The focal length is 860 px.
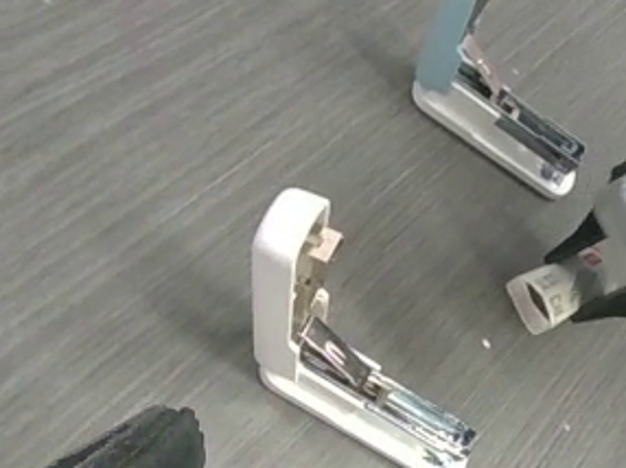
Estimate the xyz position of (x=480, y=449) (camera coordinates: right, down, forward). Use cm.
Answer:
(8.0, 10.4, 40.2)

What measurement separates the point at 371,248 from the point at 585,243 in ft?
0.34

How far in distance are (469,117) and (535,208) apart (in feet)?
0.21

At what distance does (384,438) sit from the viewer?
1.229 ft

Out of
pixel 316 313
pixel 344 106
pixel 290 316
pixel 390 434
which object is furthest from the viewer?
pixel 344 106

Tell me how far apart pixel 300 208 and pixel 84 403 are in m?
0.13

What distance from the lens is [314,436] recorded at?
0.38 metres

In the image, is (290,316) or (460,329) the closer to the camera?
(290,316)

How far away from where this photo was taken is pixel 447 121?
0.46 metres

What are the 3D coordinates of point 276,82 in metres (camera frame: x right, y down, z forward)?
(-0.016, -0.073, 0.437)

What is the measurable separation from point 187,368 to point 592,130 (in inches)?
11.48

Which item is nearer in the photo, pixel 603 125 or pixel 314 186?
pixel 314 186

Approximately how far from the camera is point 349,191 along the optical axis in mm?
429

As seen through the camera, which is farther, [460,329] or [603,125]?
[603,125]

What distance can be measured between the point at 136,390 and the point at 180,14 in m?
0.18

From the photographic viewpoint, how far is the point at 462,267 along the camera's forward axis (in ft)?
1.44

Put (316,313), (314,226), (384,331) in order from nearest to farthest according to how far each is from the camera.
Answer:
(314,226) → (316,313) → (384,331)

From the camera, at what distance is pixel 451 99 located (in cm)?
45.3

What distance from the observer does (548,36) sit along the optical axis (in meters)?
0.53

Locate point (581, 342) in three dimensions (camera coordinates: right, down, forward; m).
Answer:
(0.145, 0.058, 0.450)

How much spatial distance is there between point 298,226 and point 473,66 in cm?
19.7

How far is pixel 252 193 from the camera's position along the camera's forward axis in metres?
0.41

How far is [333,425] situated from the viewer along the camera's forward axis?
14.75 inches
